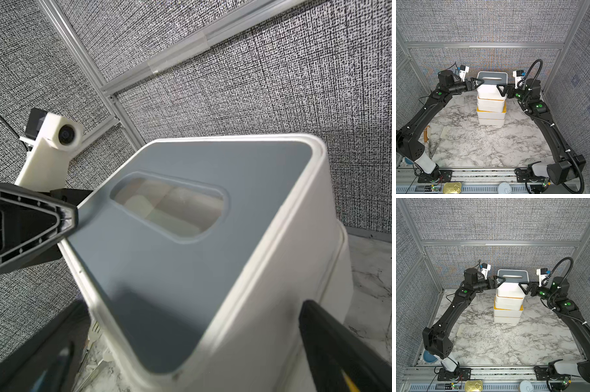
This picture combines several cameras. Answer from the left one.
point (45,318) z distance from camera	28.3in
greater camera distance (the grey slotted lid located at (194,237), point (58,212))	point (58,212)
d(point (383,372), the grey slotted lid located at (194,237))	3.0in
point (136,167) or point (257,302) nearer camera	point (257,302)
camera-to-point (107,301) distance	4.3in
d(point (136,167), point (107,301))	5.0in
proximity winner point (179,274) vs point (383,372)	point (383,372)
